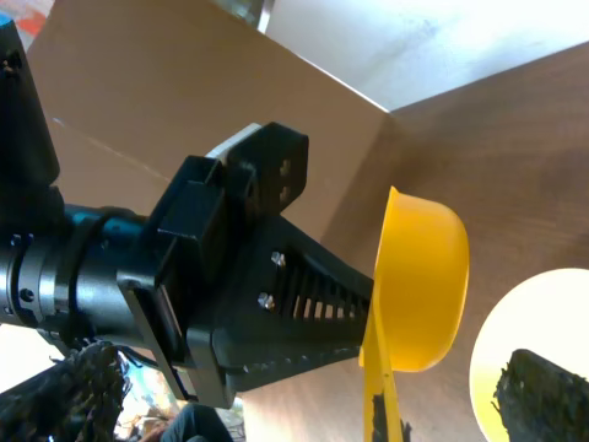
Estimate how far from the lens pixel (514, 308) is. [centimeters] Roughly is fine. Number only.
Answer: 27
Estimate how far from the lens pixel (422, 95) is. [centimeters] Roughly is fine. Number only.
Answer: 79
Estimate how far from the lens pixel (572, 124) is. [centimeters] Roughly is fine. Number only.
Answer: 41
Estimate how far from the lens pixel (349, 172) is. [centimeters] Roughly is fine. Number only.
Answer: 97
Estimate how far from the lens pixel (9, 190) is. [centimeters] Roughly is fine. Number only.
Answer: 15
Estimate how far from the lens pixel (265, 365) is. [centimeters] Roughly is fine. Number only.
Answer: 15
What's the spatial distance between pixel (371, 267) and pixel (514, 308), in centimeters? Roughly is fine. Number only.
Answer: 41
